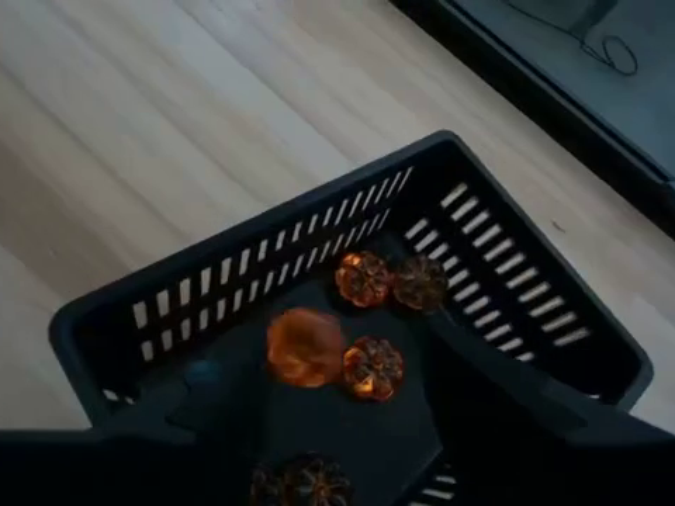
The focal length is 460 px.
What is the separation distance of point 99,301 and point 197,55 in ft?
0.545

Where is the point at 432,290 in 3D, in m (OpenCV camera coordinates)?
(0.038, 0.015, 0.192)

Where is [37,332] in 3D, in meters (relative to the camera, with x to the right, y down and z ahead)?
(-0.099, 0.026, 0.143)

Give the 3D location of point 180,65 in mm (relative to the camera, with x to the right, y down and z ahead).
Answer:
(-77, -92, 219)

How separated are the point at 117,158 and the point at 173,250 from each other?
0.159 feet

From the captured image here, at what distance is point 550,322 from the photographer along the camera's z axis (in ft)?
0.587

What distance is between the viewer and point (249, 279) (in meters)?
0.148

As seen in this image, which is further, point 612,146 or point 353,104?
point 612,146

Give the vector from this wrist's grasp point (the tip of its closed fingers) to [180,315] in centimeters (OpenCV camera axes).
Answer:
(-4.9, 0.0, 2.5)

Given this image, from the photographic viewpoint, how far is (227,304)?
0.150 metres

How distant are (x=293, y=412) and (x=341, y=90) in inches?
6.76

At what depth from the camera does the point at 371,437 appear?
0.545 feet

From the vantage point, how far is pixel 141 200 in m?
0.178

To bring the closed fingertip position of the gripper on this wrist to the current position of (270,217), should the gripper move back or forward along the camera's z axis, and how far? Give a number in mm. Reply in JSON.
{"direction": "forward", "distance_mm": 23}

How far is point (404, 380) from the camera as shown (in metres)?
0.182

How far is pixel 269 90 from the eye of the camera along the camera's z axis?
0.761 feet

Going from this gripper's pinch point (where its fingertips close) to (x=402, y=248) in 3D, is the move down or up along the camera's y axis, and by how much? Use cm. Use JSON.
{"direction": "up", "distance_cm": 2.1}

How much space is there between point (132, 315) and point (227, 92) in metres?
0.142

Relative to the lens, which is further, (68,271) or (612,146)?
(612,146)

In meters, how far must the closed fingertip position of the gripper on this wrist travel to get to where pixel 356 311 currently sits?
0.079

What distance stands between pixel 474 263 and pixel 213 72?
15.4 cm

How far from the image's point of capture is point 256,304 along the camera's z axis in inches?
6.64

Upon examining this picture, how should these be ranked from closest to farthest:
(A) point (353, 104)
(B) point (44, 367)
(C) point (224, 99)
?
1. (B) point (44, 367)
2. (C) point (224, 99)
3. (A) point (353, 104)

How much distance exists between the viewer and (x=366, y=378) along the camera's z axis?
167mm

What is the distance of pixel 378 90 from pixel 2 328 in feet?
0.703

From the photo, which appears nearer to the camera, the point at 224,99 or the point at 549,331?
the point at 549,331

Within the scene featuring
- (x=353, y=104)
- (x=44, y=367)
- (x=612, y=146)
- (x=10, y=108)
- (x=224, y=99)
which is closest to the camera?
(x=44, y=367)
